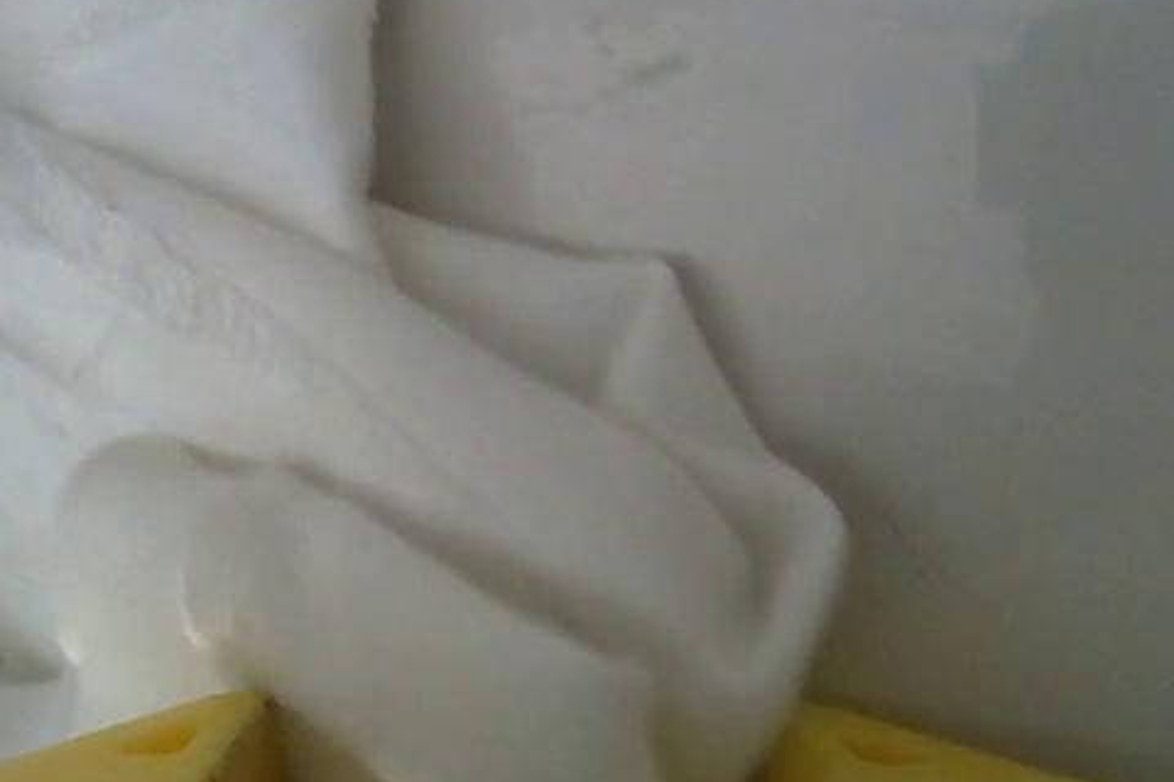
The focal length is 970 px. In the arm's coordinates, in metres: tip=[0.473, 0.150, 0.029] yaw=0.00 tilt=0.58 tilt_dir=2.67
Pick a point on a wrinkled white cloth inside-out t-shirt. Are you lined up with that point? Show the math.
Wrinkled white cloth inside-out t-shirt: at (192, 422)
Where the gripper would land: (518, 741)
Error right in the picture ≈ -0.039 m
Error up in the picture ≈ 0.028 m
Picture right, in the arm's axes = (cos(yaw), sin(yaw)) = (cos(0.00), sin(0.00)) = (1.000, 0.000)
Picture up, in the arm's axes = (-sin(yaw), cos(yaw)) = (0.000, 1.000)
Move = error right × picture right + error up × picture up = -0.039 × (1.000, 0.000) + 0.028 × (0.000, 1.000) = (-0.039, 0.028) m
Target = tip + move = (0.473, 0.150) + (-0.039, 0.028) = (0.434, 0.178) m
Length of the move = √((-0.039)² + 0.028²) = 0.048 m
Lined up (within 0.02 m)? 0.048 ≥ 0.02, so no
